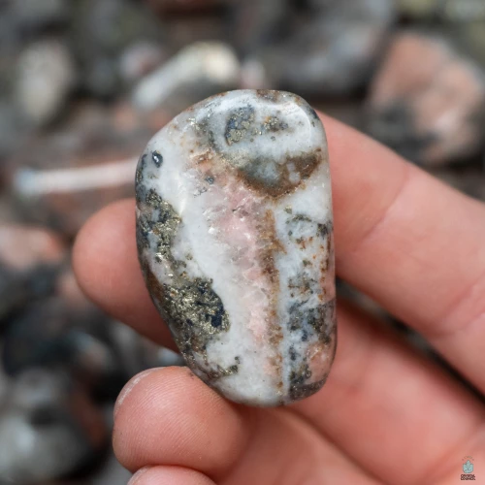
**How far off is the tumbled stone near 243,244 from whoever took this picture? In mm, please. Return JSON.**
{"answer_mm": 115}

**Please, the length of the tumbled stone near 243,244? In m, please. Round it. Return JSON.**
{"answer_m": 0.04}

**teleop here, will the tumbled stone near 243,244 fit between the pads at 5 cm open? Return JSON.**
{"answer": true}

